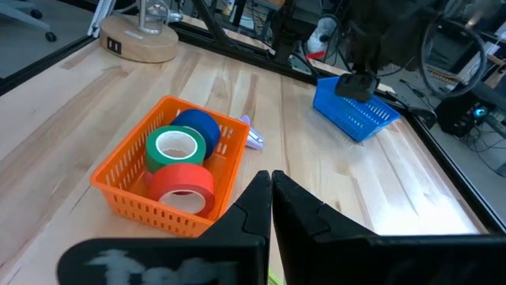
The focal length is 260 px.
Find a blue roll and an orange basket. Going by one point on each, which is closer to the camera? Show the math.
Blue roll: at (194, 119), depth ≈ 29.7 cm
Orange basket: at (116, 176), depth ≈ 23.7 cm
Comparison: 23.7 < 29.7
Closer: orange basket
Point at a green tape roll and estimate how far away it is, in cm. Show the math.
Pixel: (175, 142)
Edge pixels: (146, 152), (204, 141)
Apparent size = √((204 - 146)² + (152 - 141)²) = 59 px
True size ≈ 6.2 cm
Depth = focal length × true size / apparent size = 260 × 6.2 / 59 = 27.3 cm
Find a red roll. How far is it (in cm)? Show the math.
Pixel: (182, 177)
Edge pixels: (152, 179), (213, 194)
Apparent size = √((213 - 152)² + (194 - 179)²) = 63 px
True size ≈ 5.7 cm
Depth = focal length × true size / apparent size = 260 × 5.7 / 63 = 23.5 cm
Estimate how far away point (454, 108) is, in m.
2.94
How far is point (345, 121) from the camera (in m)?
0.49
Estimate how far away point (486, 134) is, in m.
3.04
